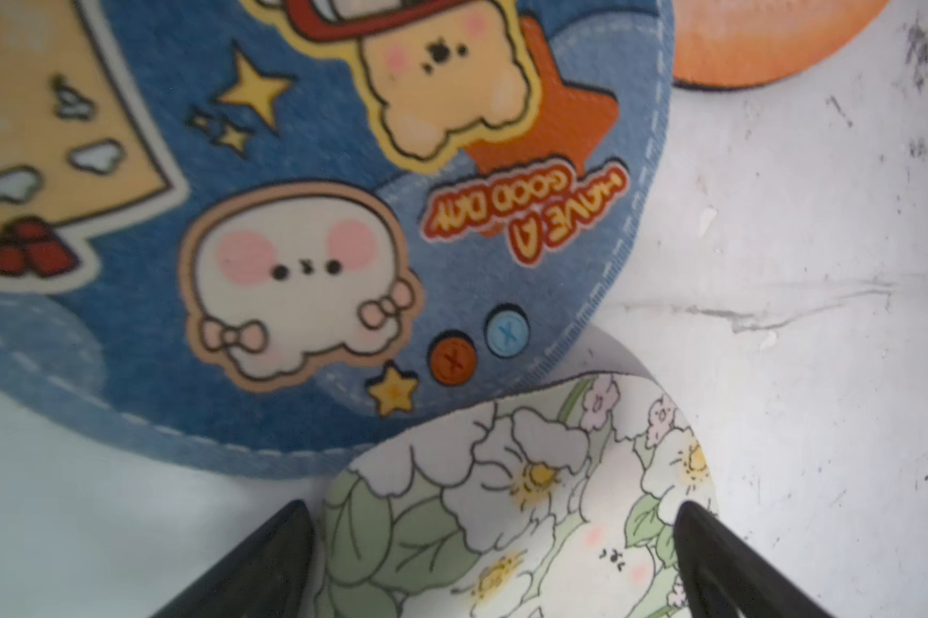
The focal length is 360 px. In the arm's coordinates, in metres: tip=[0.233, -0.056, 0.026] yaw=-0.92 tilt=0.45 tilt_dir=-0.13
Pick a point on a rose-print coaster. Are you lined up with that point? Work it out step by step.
Rose-print coaster: pixel (500, 521)
Going straight down, the gripper lands at: (492, 505)
Offset right in the picture ≈ 0.002 m
Offset up in the picture ≈ -0.005 m
Picture right, in the arm's axes = (cos(yaw), sin(yaw)) = (cos(-0.92), sin(-0.92)) = (0.606, -0.796)
Picture up, in the arm's axes = (-sin(yaw), cos(yaw)) = (0.796, 0.606)
Move = offset right × picture right + offset up × picture up = 0.002 × (0.606, -0.796) + (-0.005) × (0.796, 0.606) = (-0.003, -0.005) m
New position = tip + move = (0.233, -0.056) + (-0.003, -0.005) = (0.230, -0.061) m
Length of the move = √((-0.003)² + (-0.005)²) = 0.006 m
Lined up (within 0.02 m)? 0.006 < 0.02, so yes
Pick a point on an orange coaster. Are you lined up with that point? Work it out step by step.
Orange coaster: pixel (744, 43)
Going straight down, the gripper lands at: (492, 505)
Offset right in the picture ≈ 0.073 m
Offset up in the picture ≈ 0.119 m
Picture right, in the arm's axes = (cos(yaw), sin(yaw)) = (cos(-0.92), sin(-0.92)) = (0.606, -0.796)
Picture up, in the arm's axes = (-sin(yaw), cos(yaw)) = (0.796, 0.606)
Move = offset right × picture right + offset up × picture up = 0.073 × (0.606, -0.796) + 0.119 × (0.796, 0.606) = (0.139, 0.014) m
New position = tip + move = (0.233, -0.056) + (0.139, 0.014) = (0.372, -0.042) m
Length of the move = √(0.139² + 0.014²) = 0.140 m
Lined up (within 0.02 m)? 0.140 ≥ 0.02, so no
